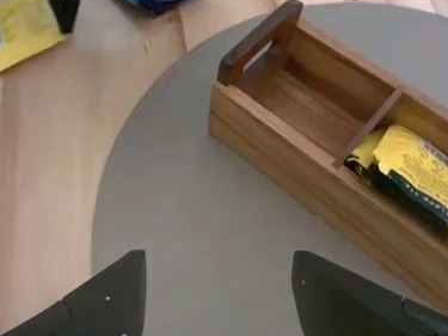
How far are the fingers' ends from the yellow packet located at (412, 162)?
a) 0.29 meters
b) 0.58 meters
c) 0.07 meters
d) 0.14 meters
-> d) 0.14 meters
